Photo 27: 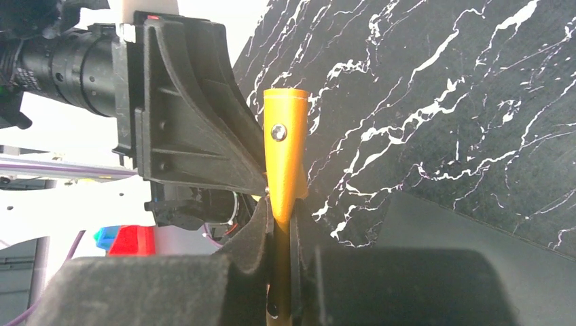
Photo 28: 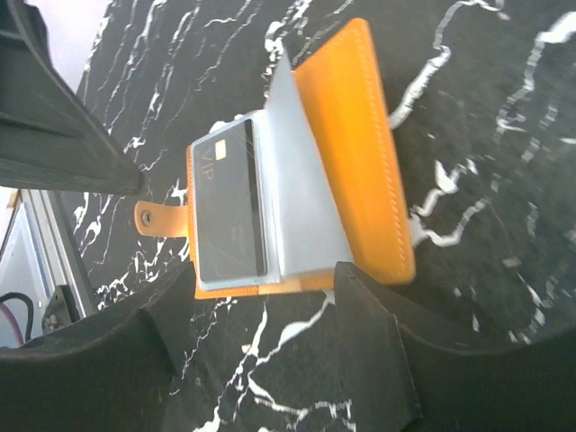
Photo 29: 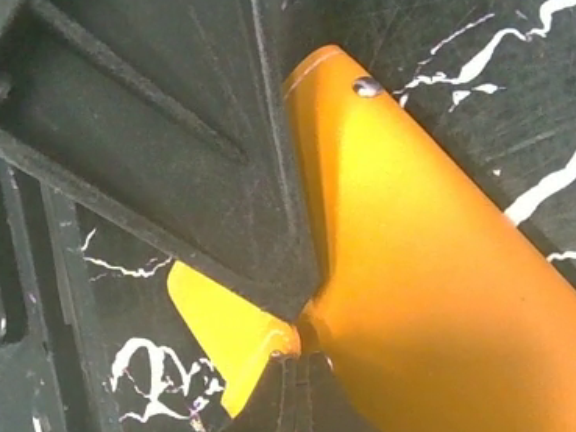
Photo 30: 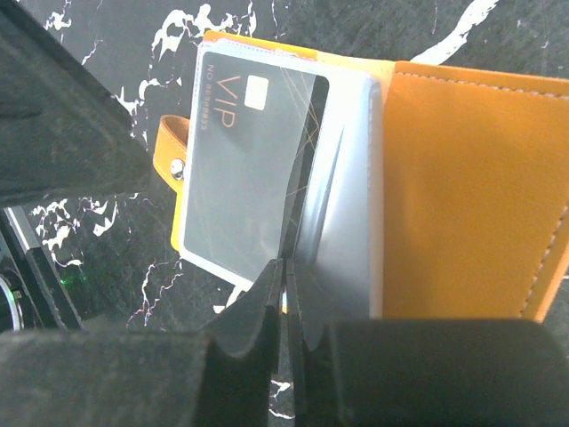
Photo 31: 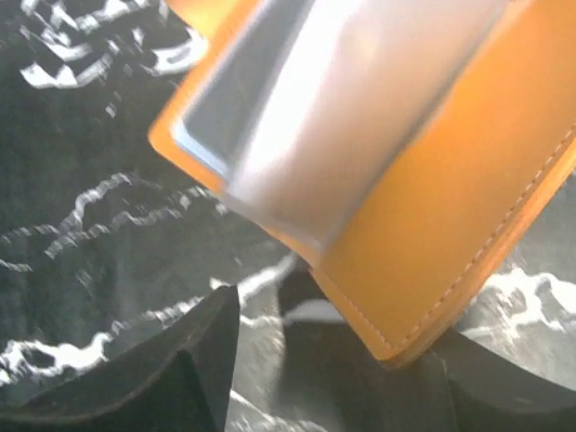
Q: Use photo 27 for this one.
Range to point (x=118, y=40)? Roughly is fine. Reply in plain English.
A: Point (x=118, y=40) sits about 17 centimetres away.
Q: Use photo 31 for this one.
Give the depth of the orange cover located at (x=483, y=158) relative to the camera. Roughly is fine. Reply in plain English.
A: Roughly 11 centimetres from the viewpoint.
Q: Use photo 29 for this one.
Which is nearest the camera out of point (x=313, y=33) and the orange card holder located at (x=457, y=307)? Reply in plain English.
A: Should be the orange card holder located at (x=457, y=307).
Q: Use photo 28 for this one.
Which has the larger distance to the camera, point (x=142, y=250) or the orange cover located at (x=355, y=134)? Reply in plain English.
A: Point (x=142, y=250), it's more distant.
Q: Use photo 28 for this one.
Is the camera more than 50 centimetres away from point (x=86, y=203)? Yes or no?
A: No
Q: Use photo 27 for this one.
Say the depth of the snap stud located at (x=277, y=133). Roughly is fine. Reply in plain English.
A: It's about 11 centimetres away.
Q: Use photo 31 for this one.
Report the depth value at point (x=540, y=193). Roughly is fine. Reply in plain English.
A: Close to 9 centimetres.
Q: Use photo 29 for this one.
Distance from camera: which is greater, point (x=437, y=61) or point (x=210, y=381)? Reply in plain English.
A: Point (x=210, y=381) is deeper.
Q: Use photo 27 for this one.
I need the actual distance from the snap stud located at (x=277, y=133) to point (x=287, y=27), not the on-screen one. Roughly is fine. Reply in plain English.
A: Somewhere around 43 centimetres.
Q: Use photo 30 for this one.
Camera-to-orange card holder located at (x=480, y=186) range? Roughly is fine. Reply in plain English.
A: Estimated at 9 centimetres.
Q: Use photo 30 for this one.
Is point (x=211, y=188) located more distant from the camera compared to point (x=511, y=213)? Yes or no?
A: Yes
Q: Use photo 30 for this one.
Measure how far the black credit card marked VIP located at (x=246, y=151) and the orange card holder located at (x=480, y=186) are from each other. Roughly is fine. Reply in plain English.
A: That's roughly 9 centimetres.
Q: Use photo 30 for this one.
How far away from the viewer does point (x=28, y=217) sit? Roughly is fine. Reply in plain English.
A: The camera is 30 centimetres from point (x=28, y=217).
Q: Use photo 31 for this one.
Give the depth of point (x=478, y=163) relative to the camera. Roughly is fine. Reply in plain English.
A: I'd say 11 centimetres.
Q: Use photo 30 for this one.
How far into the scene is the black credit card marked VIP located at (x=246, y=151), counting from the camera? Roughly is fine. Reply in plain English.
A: Roughly 15 centimetres.
